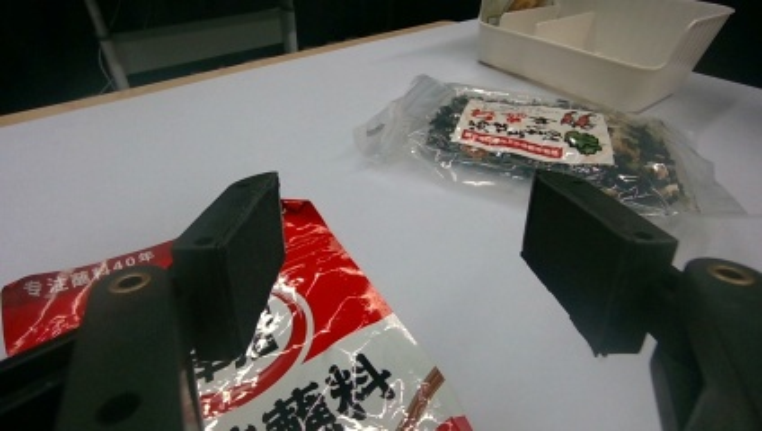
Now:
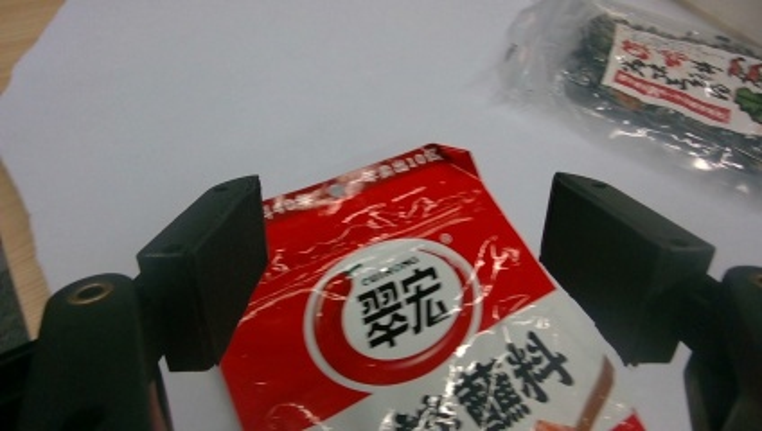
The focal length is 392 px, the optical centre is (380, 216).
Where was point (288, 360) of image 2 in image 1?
hidden
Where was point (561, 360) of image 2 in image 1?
[386, 376]
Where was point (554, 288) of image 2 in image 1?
[391, 311]
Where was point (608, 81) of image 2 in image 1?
[456, 138]
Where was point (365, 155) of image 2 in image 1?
hidden
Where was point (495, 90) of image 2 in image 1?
[361, 159]
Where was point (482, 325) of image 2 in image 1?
[310, 353]
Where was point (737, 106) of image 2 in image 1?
[567, 144]
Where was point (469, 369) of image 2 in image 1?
[287, 395]
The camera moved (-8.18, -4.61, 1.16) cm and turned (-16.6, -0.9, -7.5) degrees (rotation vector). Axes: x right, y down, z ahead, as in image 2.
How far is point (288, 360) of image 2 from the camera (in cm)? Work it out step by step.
In image 1: hidden, so can't triangulate
Depth by eye ≈ 16.1 cm
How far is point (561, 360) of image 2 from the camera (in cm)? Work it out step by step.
In image 1: (386, 376)
Lens distortion: small
Corrected for the turn = (386, 376) rotated by (16.6, 0.9, 7.5) degrees = (379, 255)
Shift in x = 379 − 561 = -182 px
Pixels from centre = 379 − 380 = -1 px
Depth = (focal length × move right − pixels from centre × move ahead) ÷ shift = (392 × (-8.18) − (-1) × 1.16) ÷ (-182) = (-3206.56 − (-1.16)) ÷ (-182) = -3205.4 ÷ (-182) = 17.6 cm
